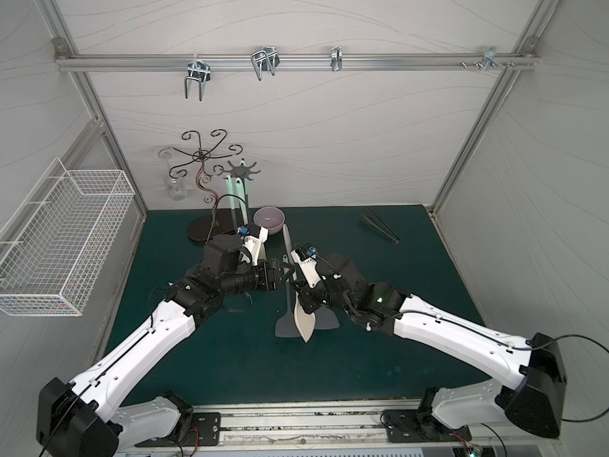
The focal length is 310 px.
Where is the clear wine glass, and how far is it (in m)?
(173, 185), 1.007 m
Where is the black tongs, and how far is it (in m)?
(389, 233), 1.159 m
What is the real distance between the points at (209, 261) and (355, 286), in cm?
27.3
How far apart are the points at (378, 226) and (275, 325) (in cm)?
56.5
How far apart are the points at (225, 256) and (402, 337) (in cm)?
34.4
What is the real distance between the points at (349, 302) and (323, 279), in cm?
6.3
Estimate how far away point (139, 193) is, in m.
1.184
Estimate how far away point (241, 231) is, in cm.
66.5
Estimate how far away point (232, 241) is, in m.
0.586
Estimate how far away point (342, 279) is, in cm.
54.4
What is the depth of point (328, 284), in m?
0.566
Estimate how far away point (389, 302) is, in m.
0.534
